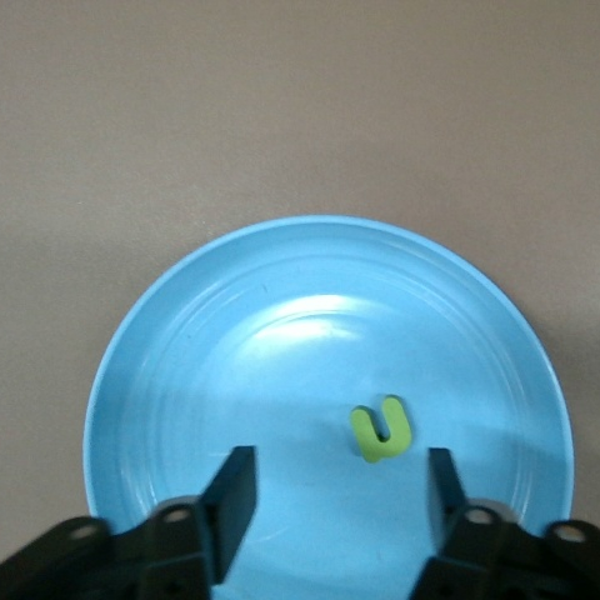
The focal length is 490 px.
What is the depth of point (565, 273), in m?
0.211
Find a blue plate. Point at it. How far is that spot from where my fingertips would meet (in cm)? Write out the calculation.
Where the fingertips would meet: at (339, 488), depth ≈ 16.4 cm
Blue plate: at (300, 319), depth ≈ 21.4 cm
Forward = object depth - fingertip depth = 21.4 - 16.4 = 5.0 cm
Right of the fingertips ≈ -2.0 cm
Down from the fingertips ≈ -5.6 cm
Total distance = √(forward² + right² + down²) = √(5.0² + (-2.0)² + (-5.6)²) = 7.8 cm
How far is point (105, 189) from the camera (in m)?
0.226
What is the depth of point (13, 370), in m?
0.231
